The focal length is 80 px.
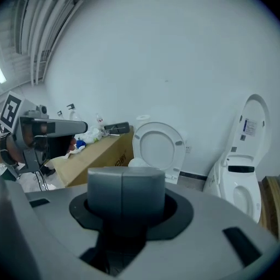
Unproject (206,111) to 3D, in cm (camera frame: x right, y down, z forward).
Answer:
(50.9, -21.3, 51.8)

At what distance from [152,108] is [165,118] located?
0.146m

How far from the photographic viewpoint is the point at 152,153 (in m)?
0.582

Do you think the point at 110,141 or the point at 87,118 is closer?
the point at 110,141

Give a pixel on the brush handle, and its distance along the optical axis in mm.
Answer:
(117, 128), 808 mm

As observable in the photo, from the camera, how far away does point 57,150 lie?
127mm

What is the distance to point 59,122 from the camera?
98 mm

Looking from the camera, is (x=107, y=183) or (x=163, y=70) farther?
(x=163, y=70)

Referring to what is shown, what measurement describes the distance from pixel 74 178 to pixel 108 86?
915mm

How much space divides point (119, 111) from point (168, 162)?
0.717 m

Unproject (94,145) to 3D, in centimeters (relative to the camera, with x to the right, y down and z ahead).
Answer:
(-42.1, 4.9, 69.6)

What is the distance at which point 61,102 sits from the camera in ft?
4.810

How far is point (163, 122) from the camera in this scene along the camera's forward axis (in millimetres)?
729

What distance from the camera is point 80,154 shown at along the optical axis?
58.6 cm

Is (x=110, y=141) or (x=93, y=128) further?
(x=93, y=128)

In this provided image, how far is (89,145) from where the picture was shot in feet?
2.330

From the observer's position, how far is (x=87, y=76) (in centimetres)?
79.7

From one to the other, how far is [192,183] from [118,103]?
1274 mm
